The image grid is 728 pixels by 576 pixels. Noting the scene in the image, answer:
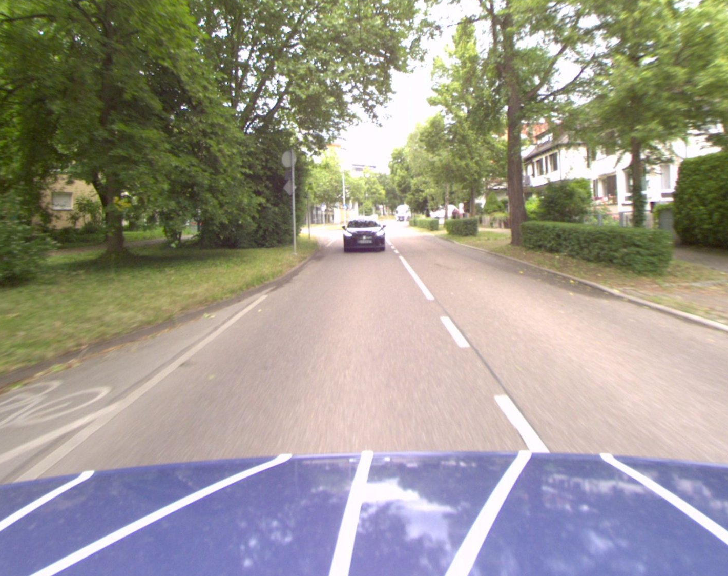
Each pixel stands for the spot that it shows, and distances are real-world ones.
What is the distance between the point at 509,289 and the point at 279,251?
1095cm

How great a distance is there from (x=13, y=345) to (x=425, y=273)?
919 centimetres

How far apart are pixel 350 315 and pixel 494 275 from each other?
543cm

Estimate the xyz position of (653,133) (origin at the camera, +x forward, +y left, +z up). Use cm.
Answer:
(695, -450, 241)

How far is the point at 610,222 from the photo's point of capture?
23467 millimetres

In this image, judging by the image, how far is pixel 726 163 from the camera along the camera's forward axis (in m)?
12.2

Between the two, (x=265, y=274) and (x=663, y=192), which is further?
(x=663, y=192)

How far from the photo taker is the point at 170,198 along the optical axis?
37.8 feet

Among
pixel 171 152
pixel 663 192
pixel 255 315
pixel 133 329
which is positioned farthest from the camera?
pixel 663 192

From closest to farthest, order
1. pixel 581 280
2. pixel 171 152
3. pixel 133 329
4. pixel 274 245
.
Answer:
pixel 133 329 < pixel 581 280 < pixel 171 152 < pixel 274 245

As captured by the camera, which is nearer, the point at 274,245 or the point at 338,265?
the point at 338,265

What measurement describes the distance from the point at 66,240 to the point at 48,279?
21.4 metres

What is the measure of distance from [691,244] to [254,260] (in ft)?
45.0

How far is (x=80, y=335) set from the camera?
6384mm

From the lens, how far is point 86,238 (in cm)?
3070

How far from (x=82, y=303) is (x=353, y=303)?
473 cm

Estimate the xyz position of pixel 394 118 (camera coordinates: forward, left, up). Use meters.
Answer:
(23.45, -1.53, 8.91)

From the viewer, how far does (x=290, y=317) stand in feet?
26.4

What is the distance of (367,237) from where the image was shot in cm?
1948

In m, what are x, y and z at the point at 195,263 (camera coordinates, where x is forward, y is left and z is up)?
(14.31, 5.17, 0.81)

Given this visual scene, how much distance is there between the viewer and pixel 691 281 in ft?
30.7

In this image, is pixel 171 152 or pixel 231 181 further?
pixel 231 181

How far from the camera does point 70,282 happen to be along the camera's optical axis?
1069cm
